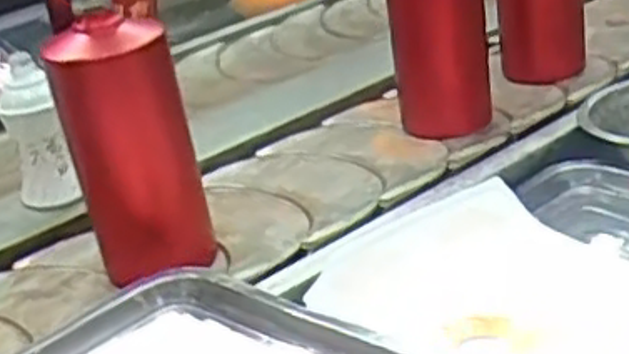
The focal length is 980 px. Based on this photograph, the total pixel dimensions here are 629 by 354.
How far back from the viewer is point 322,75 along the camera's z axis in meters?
1.18

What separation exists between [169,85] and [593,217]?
1.068ft

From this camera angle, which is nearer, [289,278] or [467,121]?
[289,278]

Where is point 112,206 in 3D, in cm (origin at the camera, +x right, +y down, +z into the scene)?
(-14.3, 2.1, 71.1)

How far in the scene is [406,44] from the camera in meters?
0.91

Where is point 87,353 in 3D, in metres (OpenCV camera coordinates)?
(-0.137, 0.107, 0.603)

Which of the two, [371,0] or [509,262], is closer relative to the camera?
[509,262]

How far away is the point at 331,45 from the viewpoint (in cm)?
121.1

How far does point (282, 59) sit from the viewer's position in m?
1.19

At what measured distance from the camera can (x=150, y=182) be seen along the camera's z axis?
69.8cm

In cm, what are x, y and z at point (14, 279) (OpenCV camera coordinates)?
(-22.3, 7.7, 74.6)

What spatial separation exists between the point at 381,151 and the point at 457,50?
111mm

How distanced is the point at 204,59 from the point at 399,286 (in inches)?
22.91

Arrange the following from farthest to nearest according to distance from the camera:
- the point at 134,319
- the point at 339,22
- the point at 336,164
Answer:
1. the point at 339,22
2. the point at 336,164
3. the point at 134,319

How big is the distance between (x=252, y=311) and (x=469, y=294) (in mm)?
147

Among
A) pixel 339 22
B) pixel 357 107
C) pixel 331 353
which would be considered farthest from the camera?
pixel 339 22

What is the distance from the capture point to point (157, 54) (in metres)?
0.65

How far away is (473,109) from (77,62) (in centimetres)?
38.1

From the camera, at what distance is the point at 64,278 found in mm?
748

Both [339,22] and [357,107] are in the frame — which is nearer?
[357,107]

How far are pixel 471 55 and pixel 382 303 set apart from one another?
303mm

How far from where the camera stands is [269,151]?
898 millimetres

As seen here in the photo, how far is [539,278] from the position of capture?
66.5 centimetres
